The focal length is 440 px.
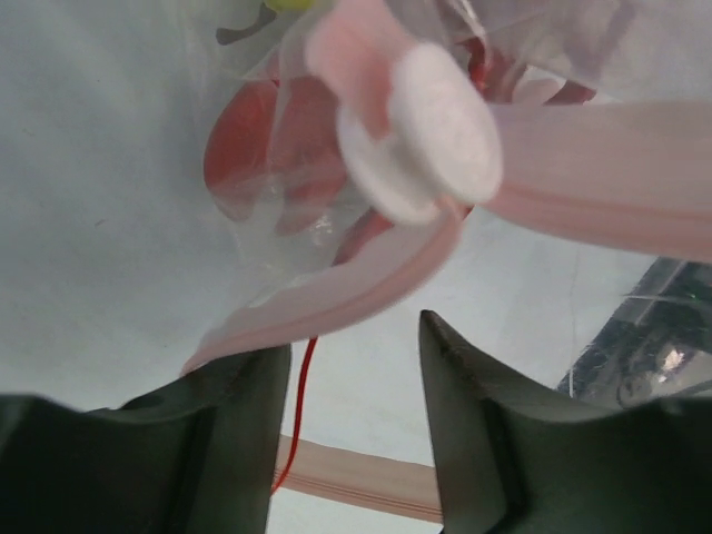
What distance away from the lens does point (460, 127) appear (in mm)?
87

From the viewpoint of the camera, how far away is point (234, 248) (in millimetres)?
159

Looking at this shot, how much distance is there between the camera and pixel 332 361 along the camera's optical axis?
0.653ft

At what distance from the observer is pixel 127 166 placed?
0.132m

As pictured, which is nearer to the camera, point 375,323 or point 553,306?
point 375,323

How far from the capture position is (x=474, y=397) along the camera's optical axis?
0.079m

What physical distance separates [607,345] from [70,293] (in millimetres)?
400

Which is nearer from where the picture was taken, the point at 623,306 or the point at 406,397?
the point at 406,397

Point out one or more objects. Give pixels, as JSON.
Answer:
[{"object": "pink zip strip", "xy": [356, 284]}]

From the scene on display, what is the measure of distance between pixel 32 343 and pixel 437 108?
0.134m

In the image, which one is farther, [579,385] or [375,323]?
[579,385]

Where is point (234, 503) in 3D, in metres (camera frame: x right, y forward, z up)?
(-0.023, 0.080, -0.044)

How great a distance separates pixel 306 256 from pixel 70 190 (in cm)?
8.3

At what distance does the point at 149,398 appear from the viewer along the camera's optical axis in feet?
0.251

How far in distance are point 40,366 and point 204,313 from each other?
0.051 meters

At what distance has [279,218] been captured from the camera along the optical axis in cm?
16.7

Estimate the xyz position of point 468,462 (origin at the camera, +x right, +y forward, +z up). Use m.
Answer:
(0.021, 0.081, -0.037)

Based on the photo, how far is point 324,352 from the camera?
195mm
